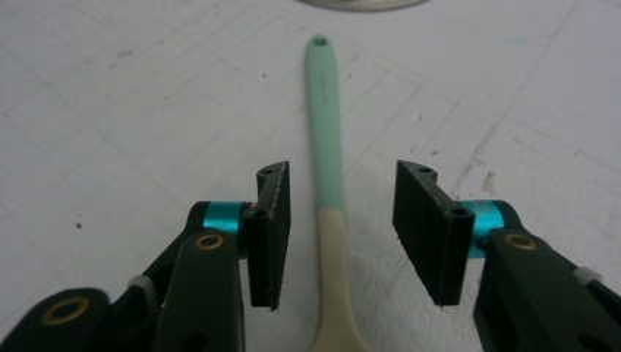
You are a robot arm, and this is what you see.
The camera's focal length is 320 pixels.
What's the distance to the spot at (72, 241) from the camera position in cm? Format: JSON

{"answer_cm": 12.4}

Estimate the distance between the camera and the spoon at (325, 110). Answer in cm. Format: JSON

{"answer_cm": 15.2}

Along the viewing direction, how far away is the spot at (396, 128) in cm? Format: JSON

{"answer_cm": 14.6}

